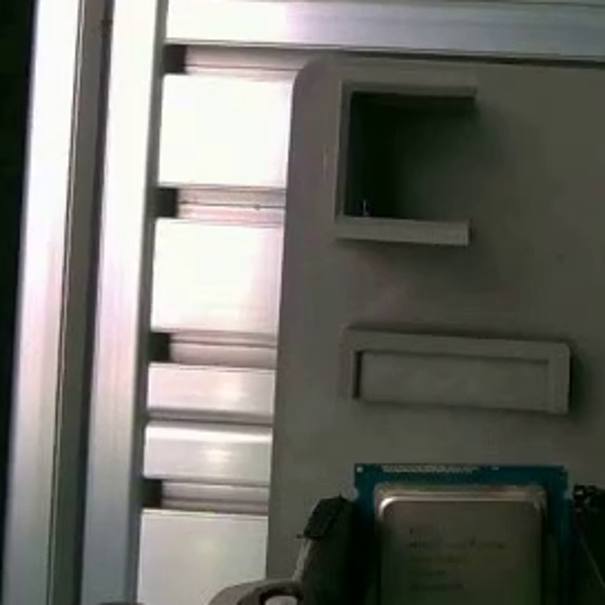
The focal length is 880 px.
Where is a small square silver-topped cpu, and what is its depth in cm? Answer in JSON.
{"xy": [457, 546], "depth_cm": 14.4}
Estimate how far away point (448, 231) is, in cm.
19.4
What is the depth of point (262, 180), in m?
0.24
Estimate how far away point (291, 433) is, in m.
0.23
